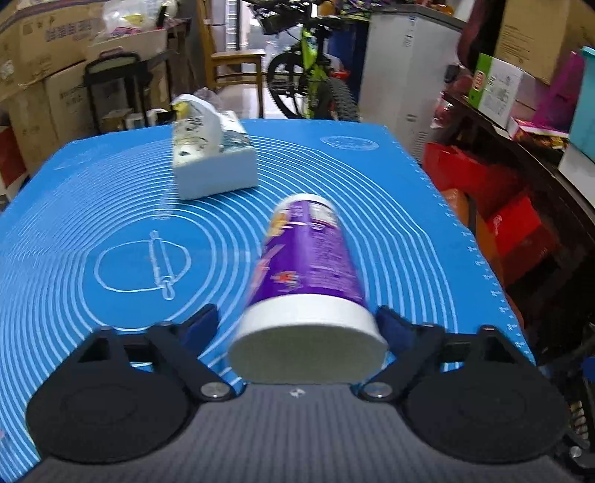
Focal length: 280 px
What depth does the camera see the blue mat @ (93, 207) at? Answer in m.
Answer: 0.271 metres
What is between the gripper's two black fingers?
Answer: A purple and white cup-shaped container lying on its side is between the fingers.
Need to know the nearer one: the purple-and-white paper cup @ (308, 275) or the white tissue box @ (212, 160).
Answer: The purple-and-white paper cup
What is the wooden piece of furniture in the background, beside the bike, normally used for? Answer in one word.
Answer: Sitting
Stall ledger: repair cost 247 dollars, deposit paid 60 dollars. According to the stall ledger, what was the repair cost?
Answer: The repair cost was 247 dollars.
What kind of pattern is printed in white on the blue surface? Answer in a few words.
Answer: Concentric circles
Who is nearer to the camera, the bicycle @ (311, 73) or the spot at pixel (518, 378)?
Answer: The spot at pixel (518, 378)
